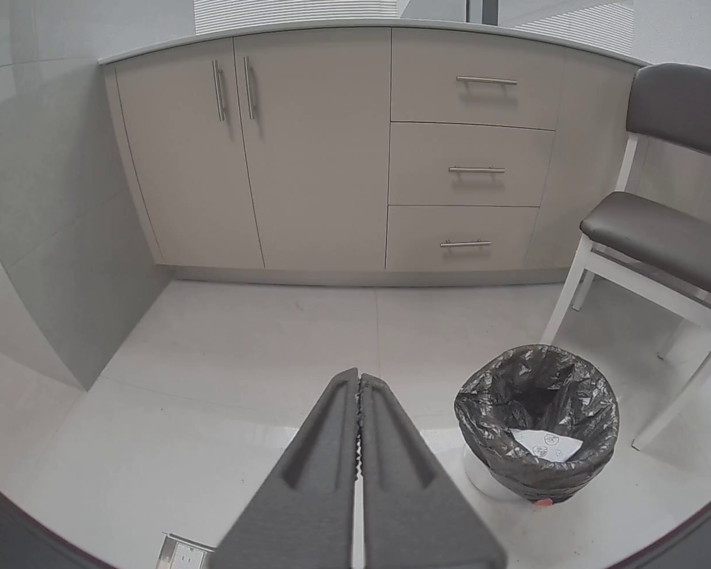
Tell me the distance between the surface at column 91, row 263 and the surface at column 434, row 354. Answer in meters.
0.968 m.
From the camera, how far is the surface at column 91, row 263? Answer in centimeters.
65.0 cm.
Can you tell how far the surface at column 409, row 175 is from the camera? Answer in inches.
28.5 in.
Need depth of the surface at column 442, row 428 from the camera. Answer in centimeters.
64.1 cm.
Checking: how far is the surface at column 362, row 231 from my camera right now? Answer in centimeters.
83.5 cm.
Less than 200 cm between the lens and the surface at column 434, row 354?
Yes.
